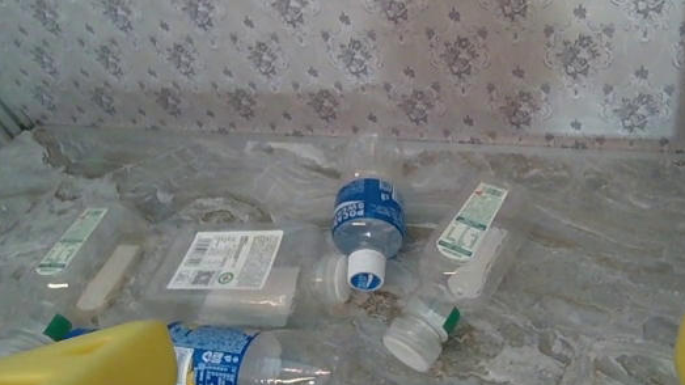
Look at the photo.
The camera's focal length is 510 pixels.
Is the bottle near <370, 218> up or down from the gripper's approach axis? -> Down.
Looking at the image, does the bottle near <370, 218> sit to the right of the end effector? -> no
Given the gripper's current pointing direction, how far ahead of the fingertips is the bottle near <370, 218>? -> About 292 millimetres.
